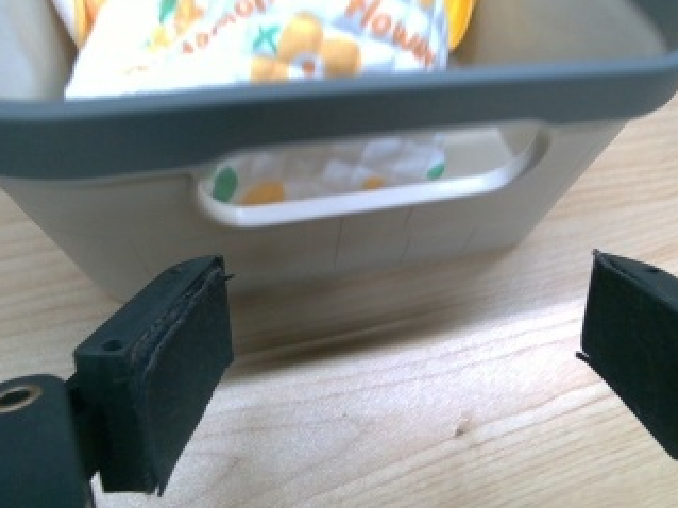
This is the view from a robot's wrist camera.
The picture puts the spot at pixel (205, 326) at a depth of 8.6 cm.
The range offset of the spot at pixel (449, 285) beyond the spot at pixel (324, 228) is 3.6 cm.
In terms of distance to the camera, between the spot at pixel (149, 166) and the spot at pixel (90, 56) the larger belongs to the spot at pixel (90, 56).
